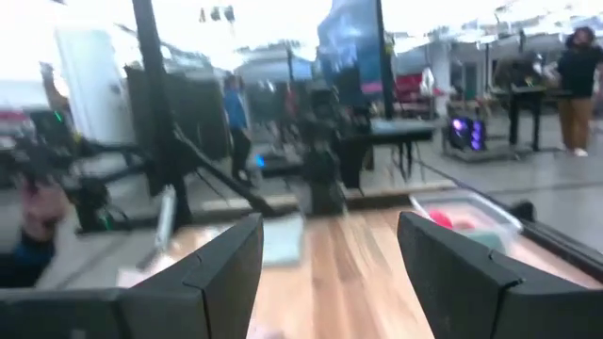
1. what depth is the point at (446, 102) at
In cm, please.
489.3 cm
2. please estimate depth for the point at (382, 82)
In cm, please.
99.3 cm
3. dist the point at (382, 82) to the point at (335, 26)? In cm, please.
47.7 cm
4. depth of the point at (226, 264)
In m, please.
0.069 m
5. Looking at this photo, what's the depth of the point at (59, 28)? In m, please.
3.405 m
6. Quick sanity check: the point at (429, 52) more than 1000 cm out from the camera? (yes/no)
no
